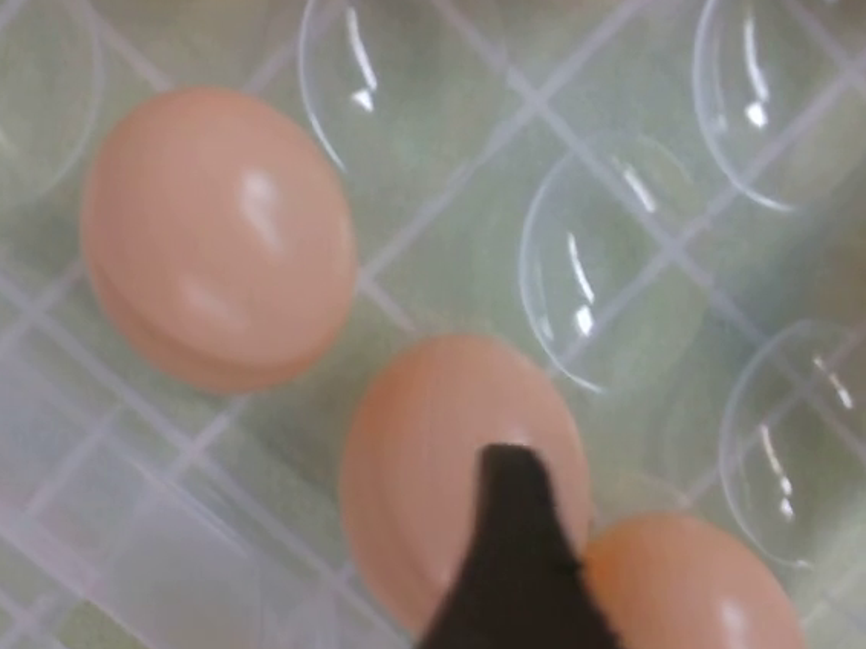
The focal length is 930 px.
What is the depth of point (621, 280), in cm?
17.6
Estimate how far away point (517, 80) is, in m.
0.170
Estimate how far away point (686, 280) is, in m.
0.176
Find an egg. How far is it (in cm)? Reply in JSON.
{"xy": [218, 238], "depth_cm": 13.6}
